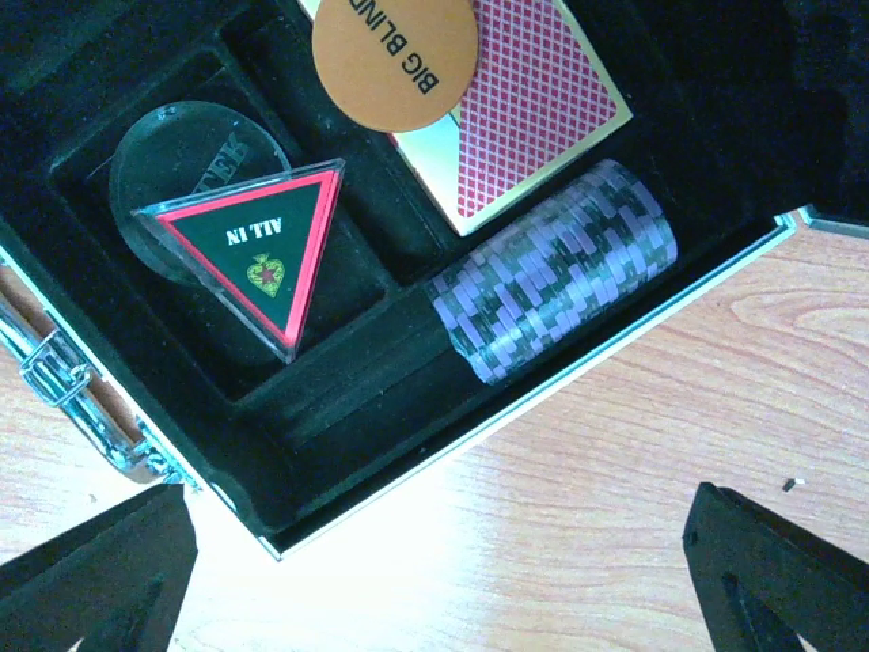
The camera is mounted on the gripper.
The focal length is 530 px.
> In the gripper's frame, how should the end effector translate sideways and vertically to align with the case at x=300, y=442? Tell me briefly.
Go 5.5 cm to the left and 5.9 cm down.
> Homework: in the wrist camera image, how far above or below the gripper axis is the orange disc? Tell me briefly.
7.4 cm up in the wrist view.
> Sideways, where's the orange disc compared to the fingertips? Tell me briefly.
For the orange disc: 1.4 cm to the left.
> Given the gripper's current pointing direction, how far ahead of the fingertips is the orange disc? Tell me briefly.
10.3 cm.
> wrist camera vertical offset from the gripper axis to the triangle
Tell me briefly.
Moving 2.2 cm up aligns it.
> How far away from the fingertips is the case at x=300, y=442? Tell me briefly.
It's 12.4 cm.
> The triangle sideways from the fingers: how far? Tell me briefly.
6.1 cm to the left, approximately.
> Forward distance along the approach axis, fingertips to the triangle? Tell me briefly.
Something like 9.9 cm.
